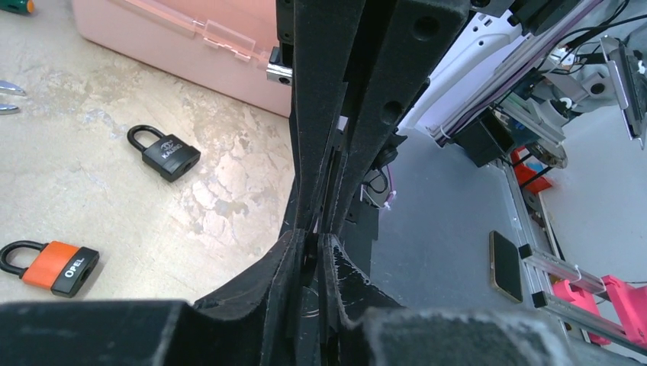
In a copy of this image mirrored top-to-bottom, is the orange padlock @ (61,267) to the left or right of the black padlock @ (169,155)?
left
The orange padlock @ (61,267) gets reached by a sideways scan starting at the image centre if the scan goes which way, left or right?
left
